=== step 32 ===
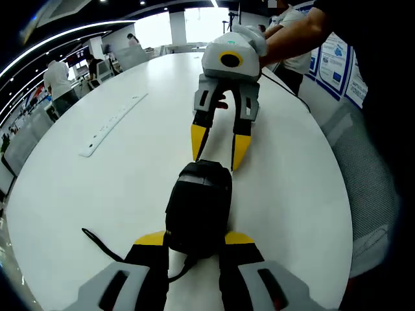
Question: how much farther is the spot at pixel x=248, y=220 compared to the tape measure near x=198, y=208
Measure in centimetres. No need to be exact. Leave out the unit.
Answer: 7

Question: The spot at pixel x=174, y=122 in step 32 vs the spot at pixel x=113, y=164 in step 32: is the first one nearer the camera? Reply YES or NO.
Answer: NO

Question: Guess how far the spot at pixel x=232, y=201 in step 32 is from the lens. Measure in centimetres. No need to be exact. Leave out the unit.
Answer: 18

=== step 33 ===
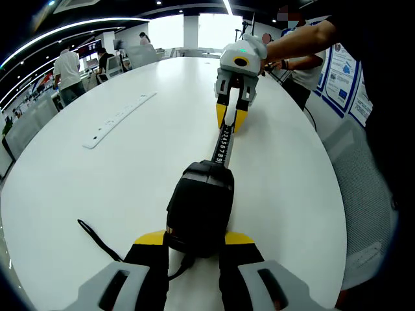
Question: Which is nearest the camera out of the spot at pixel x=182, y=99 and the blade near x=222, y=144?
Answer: blade near x=222, y=144

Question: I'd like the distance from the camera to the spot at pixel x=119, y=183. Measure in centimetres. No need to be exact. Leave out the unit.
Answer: 19

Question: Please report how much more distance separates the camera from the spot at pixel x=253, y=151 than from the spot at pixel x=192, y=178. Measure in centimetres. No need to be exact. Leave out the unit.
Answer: 15

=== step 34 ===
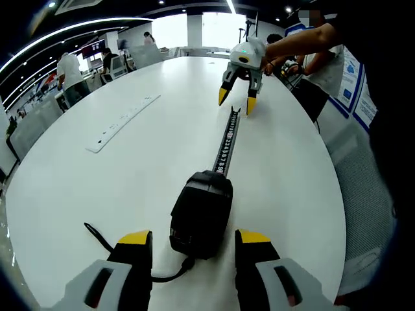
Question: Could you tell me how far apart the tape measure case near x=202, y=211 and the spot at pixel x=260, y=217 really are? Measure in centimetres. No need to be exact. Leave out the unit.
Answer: 12

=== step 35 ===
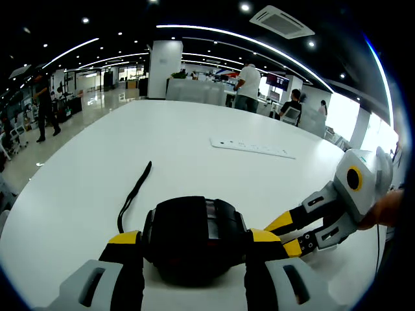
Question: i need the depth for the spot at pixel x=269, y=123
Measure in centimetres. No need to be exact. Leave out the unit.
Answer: 71

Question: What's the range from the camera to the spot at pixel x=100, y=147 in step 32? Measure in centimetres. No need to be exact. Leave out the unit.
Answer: 25

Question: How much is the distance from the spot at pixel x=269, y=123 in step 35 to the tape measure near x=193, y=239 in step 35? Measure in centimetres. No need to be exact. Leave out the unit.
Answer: 80

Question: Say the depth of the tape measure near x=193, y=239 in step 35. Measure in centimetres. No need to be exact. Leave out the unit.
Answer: 7

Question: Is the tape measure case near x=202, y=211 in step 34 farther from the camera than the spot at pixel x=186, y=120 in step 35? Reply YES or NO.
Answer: NO

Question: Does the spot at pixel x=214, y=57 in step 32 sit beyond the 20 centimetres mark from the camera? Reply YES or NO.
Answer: NO

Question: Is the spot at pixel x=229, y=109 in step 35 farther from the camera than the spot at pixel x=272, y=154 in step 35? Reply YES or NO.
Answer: YES

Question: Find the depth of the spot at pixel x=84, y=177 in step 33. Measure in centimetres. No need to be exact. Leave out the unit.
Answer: 19

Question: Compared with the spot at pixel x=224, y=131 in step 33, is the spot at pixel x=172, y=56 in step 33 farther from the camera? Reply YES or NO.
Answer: YES

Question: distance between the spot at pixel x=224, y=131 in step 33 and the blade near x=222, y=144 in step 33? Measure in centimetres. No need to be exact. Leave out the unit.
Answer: 4

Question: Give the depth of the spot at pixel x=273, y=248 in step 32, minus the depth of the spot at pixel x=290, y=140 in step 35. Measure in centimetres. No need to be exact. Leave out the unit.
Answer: -41

